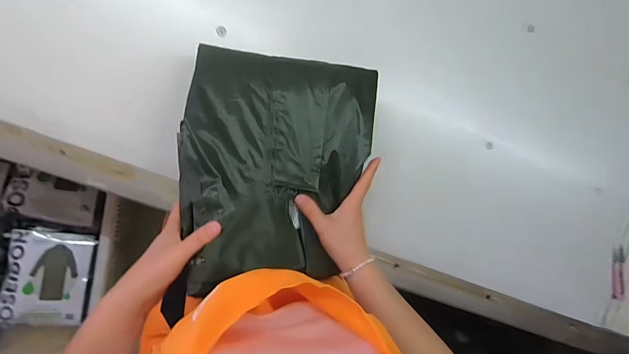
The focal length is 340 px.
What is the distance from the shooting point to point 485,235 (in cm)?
98.4

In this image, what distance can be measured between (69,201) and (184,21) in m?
0.69

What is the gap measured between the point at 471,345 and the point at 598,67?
2.782ft

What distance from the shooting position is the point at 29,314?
0.91m

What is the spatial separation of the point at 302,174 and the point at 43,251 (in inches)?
36.54

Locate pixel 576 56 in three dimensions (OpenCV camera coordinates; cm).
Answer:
(52.8, -24.3, 68.9)

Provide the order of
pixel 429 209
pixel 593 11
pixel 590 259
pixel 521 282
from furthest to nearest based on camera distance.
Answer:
pixel 429 209, pixel 521 282, pixel 590 259, pixel 593 11

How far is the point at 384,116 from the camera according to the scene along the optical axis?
1064mm

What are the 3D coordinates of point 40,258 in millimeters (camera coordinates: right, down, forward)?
(-767, 228, 937)

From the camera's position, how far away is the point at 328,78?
0.45 m

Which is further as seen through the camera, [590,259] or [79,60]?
[590,259]

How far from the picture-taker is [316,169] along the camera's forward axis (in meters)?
0.44

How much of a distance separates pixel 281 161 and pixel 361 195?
0.12 meters

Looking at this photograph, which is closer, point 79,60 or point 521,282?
point 79,60

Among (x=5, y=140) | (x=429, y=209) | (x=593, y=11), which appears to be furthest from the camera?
(x=429, y=209)

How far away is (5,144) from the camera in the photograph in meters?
0.46

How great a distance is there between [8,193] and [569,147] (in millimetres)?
1375

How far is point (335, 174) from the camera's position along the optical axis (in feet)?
1.47

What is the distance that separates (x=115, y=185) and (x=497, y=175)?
0.87 meters

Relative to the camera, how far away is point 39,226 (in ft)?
3.29

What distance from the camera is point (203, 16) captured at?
555 mm

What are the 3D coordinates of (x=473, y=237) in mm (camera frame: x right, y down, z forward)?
(477, 182, 1023)

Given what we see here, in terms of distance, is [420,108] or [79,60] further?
[420,108]
